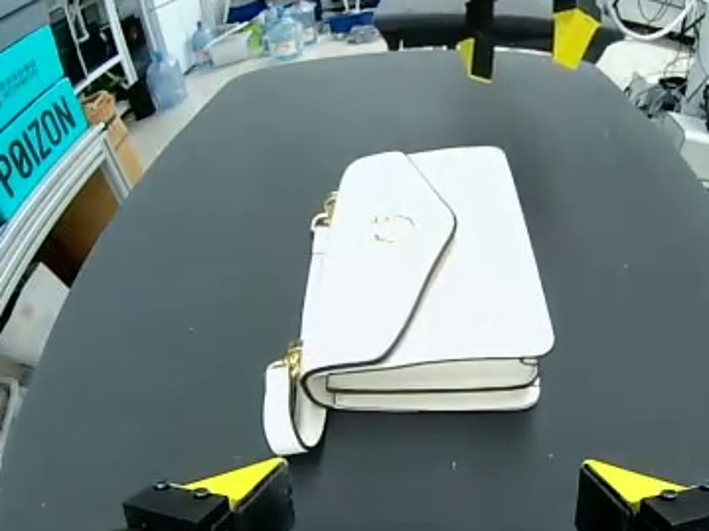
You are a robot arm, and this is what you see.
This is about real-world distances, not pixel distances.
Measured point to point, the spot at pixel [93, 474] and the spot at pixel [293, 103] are 54.7 centimetres apart.
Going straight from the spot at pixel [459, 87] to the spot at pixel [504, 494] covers 55.2 centimetres.
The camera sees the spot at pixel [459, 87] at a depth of 57.3 centimetres.
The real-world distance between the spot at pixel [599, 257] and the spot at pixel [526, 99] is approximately 32.3 centimetres.
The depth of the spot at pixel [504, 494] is 19.4 centimetres.
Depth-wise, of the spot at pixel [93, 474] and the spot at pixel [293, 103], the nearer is the spot at pixel [93, 474].
